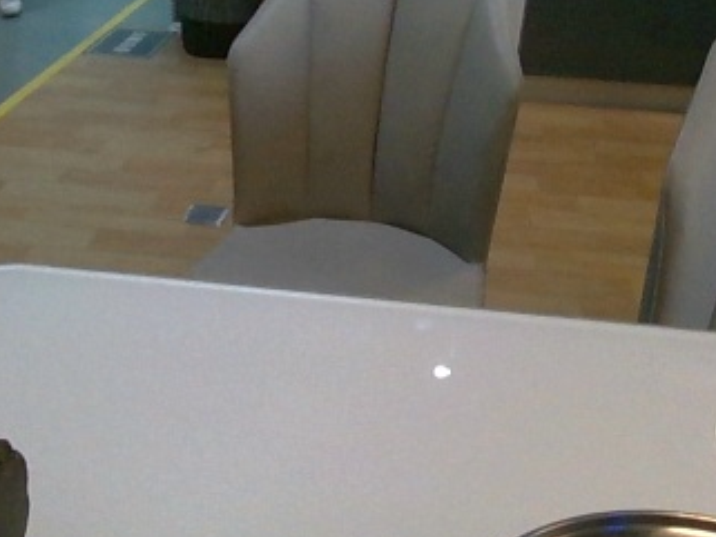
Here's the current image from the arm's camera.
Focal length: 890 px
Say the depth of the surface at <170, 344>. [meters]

Maybe 0.735 meters.

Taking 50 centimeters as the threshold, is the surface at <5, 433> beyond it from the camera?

yes

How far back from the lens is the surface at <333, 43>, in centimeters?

About 140.0 centimeters.

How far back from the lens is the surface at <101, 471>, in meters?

It's about 0.598 meters away.

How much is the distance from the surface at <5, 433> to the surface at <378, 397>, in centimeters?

Estimated: 27.6 centimeters.

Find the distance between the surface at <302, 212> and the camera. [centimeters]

About 157.5 centimeters from the camera.

